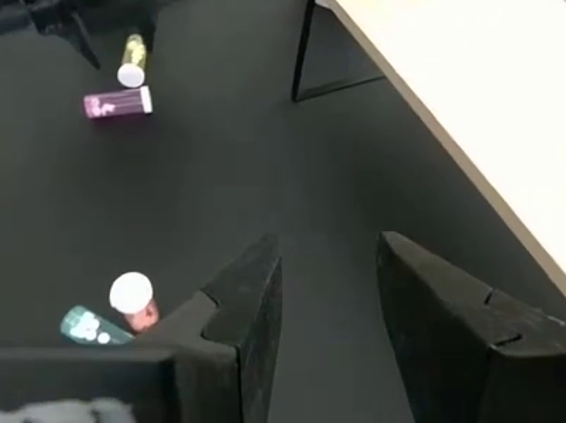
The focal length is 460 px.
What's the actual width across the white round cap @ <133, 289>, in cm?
2.8 centimetres
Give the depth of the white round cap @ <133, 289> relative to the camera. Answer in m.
0.304 metres
